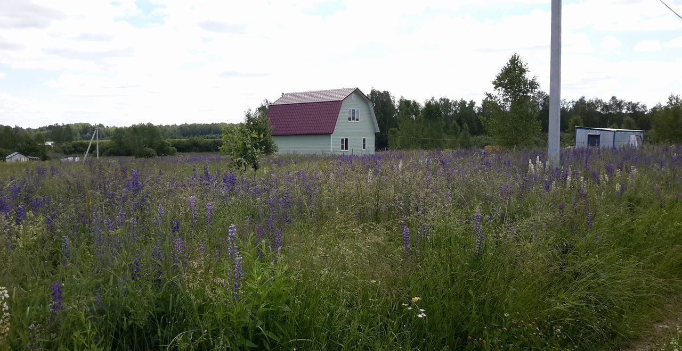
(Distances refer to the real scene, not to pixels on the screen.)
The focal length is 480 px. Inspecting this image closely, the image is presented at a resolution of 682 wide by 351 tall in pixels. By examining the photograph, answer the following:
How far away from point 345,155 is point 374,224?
13.1 metres

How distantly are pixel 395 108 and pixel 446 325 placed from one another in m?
72.3

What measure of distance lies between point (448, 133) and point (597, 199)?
5594 centimetres

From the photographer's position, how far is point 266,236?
429 centimetres

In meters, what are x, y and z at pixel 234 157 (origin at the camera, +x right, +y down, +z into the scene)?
(-2.32, -0.40, 10.53)

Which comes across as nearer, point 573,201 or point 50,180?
point 573,201

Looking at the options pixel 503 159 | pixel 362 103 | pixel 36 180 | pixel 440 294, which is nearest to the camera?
pixel 440 294

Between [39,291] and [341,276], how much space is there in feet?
6.53

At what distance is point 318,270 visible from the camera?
11.7ft

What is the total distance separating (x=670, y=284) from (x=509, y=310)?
2.38m

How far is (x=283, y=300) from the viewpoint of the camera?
3156 mm

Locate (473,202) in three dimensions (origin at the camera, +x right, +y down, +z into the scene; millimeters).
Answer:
(1659, 342, 6023)

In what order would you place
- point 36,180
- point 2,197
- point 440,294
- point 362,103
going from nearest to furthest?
point 440,294 → point 2,197 → point 36,180 → point 362,103

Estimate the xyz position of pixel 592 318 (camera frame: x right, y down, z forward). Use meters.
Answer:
(2.11, 1.20, 4.05)

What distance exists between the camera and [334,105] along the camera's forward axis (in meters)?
43.2

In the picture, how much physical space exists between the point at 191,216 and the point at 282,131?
41.3m

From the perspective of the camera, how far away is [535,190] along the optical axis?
22.1ft

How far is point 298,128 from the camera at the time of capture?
44281mm

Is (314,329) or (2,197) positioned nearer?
(314,329)

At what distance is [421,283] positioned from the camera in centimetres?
383

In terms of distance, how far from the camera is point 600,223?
5.54 meters

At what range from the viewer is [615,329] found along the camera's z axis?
4.10 meters

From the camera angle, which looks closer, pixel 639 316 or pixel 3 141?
pixel 639 316
